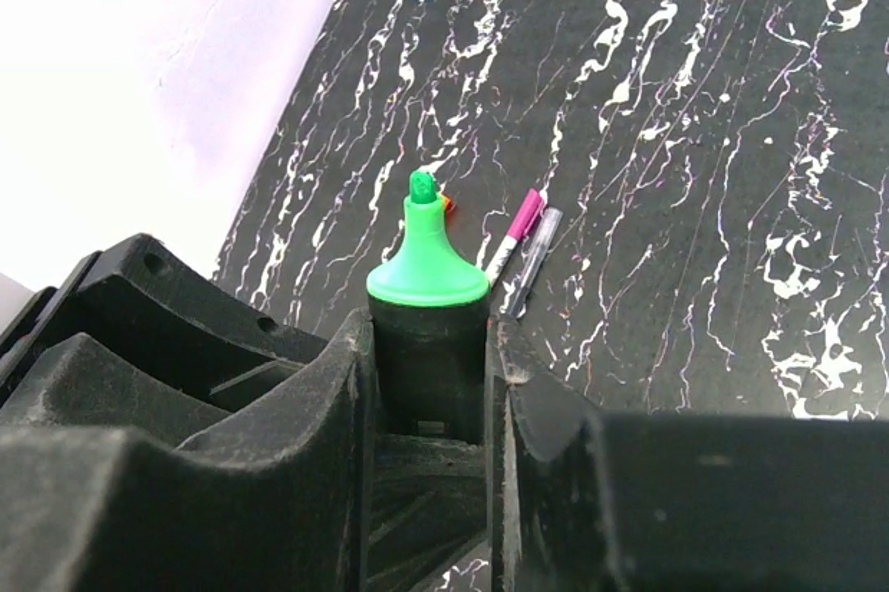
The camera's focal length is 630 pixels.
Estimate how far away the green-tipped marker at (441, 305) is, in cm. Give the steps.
Real span ≈ 2.5 cm
Opposite edges: (370, 302), (487, 308)
Span in pixels = √((487 - 370)² + (308 - 302)²) = 117 px
Distance from the camera = focal length · real span / span in pixels = 630 · 2.5 / 117 = 13.5 cm
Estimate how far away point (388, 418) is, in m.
0.145
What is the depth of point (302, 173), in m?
0.670
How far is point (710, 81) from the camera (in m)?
0.452
